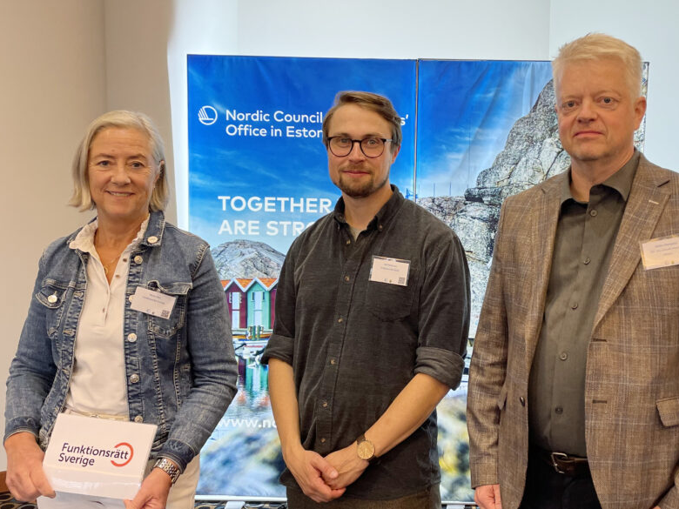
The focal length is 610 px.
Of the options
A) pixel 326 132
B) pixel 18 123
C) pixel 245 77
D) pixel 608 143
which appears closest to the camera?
pixel 608 143

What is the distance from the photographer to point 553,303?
1460 mm

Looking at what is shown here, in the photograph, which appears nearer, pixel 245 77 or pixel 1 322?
pixel 245 77

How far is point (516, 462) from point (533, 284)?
1.45ft

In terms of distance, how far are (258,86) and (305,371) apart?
68.5 inches

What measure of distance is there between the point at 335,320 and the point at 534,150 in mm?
1735

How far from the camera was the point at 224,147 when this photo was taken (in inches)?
120

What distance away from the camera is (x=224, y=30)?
394 cm

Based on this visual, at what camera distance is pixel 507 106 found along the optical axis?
3002 millimetres

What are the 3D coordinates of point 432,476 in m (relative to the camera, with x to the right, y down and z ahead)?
(0.27, 0.64, 1.74)

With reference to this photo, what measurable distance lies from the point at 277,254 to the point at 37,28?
204cm

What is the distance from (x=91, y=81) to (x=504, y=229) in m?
3.13

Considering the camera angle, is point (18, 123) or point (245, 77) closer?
point (245, 77)

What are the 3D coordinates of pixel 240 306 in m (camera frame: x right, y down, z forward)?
(-0.50, 0.26, 3.10)

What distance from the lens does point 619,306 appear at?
53.0 inches

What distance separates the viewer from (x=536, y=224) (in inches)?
60.6

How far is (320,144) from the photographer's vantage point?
10.1ft

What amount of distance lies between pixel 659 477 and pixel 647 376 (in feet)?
0.77

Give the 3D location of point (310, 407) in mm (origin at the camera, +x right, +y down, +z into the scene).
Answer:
(-83, 443, 1758)

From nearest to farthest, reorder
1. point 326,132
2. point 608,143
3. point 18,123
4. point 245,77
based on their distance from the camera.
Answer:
point 608,143, point 326,132, point 245,77, point 18,123

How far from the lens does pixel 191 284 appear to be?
5.26 feet

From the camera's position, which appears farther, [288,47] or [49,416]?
[288,47]

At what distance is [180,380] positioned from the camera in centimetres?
162
